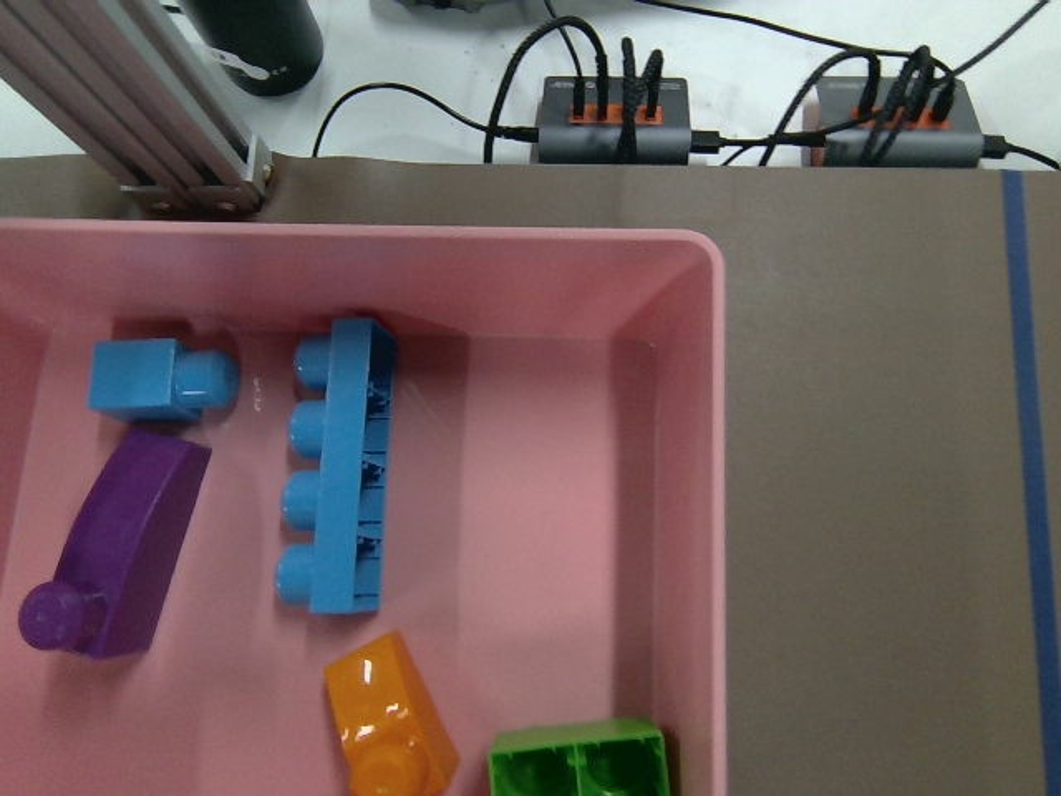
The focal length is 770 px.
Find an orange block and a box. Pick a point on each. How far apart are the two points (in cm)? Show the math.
Orange block: at (400, 750), depth: about 31.7 cm
Box: at (554, 571), depth: about 35.9 cm
Gap across the image: about 9.2 cm
Depth gap = 35.9 - 31.7 = 4.2 cm
Distance = sqrt(gap across the image^2 + depth gap^2) = sqrt(9.2^2 + 4.2^2) = 10.1 cm
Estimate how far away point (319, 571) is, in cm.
33.0
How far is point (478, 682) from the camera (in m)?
0.350
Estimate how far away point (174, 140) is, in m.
0.358
